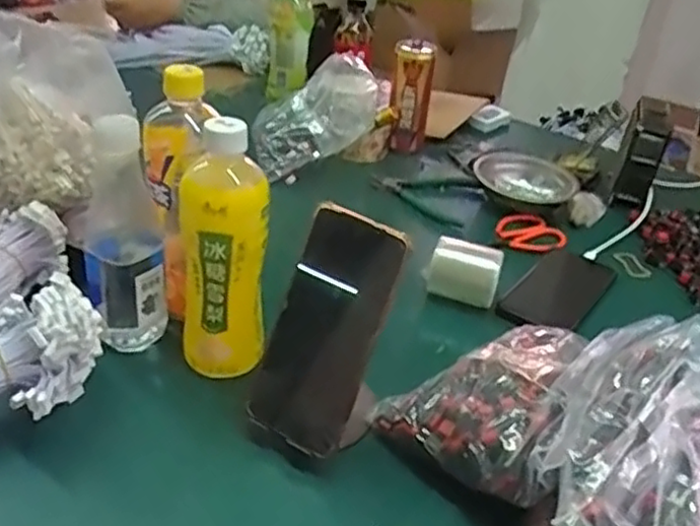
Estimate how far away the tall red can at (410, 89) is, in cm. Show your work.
Opposite edges: (416, 38), (406, 153)
Actual span ≈ 15.8 cm
Span in pixels = √((416 - 406)² + (153 - 38)²) = 115 px
Focal length ≈ 710 px
Distance from the camera = focal length × actual span / span in pixels = 710 × 15.8 / 115 = 97.5 cm
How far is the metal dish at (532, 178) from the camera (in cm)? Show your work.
Opposite edges: (472, 166), (578, 190)
Actual span ≈ 14.2 cm
Span in pixels = √((578 - 472)² + (190 - 166)²) = 109 px
Distance from the camera = focal length × actual span / span in pixels = 710 × 14.2 / 109 = 92.5 cm
